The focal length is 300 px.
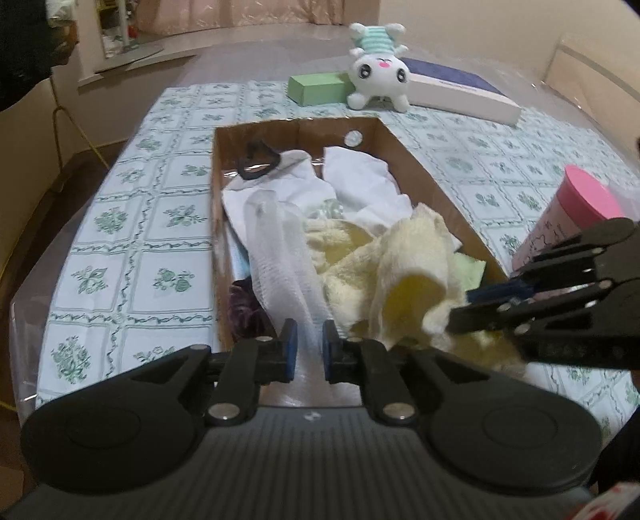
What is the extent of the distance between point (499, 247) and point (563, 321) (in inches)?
9.87

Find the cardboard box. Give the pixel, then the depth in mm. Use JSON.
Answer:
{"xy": [432, 188], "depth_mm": 281}

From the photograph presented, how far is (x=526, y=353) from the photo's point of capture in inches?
4.35

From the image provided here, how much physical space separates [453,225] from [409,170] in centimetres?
9.3

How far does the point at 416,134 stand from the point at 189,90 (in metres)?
0.501

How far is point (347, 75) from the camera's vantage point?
0.546 meters

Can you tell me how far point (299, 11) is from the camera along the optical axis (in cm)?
153.2

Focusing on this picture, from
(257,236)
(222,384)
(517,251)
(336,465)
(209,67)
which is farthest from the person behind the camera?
(209,67)

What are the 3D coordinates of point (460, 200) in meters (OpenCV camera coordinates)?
(0.201, -0.071, 0.366)

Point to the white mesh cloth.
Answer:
(280, 256)

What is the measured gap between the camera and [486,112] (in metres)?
0.563

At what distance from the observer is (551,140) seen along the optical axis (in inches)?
22.40

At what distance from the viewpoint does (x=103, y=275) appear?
25.1 centimetres

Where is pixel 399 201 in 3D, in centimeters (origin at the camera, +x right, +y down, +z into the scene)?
(9.4, -5.5, 30.9)

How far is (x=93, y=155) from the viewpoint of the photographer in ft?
4.180

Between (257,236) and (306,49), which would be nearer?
(257,236)

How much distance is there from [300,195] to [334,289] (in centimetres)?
15.6

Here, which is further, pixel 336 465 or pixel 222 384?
pixel 222 384

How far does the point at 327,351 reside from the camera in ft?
0.346
